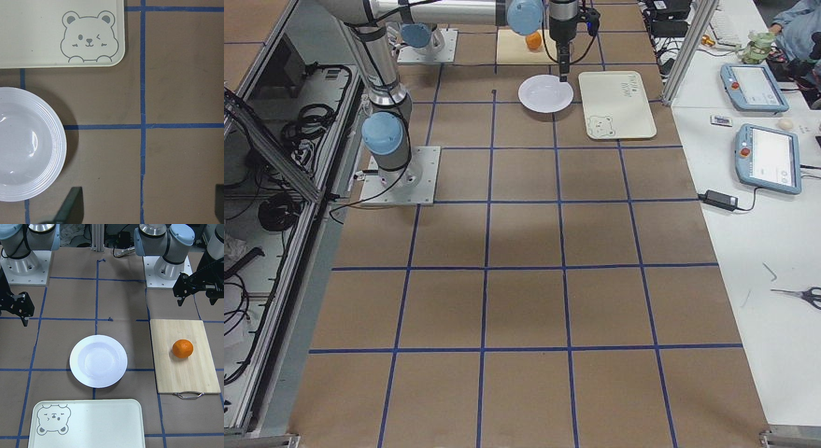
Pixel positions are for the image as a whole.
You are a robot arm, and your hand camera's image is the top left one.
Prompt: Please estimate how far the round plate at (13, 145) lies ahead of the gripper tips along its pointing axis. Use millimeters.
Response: 285

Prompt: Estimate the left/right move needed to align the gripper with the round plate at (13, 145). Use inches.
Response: left 10.1

